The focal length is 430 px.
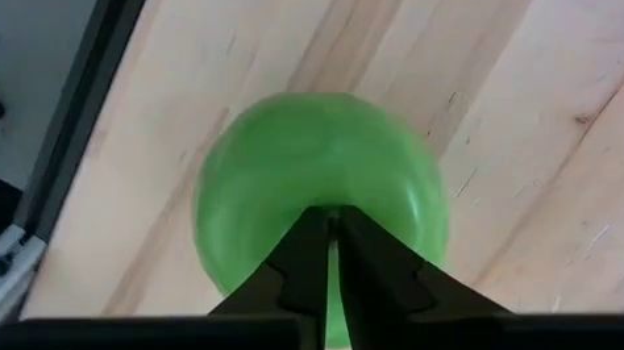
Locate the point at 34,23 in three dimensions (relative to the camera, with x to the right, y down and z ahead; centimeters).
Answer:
(-70.3, -38.6, 104.6)

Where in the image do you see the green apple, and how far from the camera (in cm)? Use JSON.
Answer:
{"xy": [321, 150], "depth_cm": 11.6}

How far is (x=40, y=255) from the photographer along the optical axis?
208 mm

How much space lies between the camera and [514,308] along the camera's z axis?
18.8 cm

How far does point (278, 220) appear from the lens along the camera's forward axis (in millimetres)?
116

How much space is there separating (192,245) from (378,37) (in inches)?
4.85

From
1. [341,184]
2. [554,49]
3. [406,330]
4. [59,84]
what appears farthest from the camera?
[59,84]

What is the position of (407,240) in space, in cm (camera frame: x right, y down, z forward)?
(2.6, 1.8, 11.9)

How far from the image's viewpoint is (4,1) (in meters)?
1.048

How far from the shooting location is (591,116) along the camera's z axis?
6.69 inches

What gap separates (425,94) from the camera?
175mm

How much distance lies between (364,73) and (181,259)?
11.9 centimetres

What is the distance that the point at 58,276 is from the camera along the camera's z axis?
21.0cm

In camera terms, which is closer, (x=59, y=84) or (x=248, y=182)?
(x=248, y=182)

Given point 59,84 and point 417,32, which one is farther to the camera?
point 59,84

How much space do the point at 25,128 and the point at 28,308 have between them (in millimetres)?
1091

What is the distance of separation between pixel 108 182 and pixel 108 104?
0.036 metres

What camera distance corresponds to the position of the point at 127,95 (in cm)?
18.8

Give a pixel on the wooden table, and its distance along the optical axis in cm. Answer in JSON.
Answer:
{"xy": [565, 80], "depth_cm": 16.8}
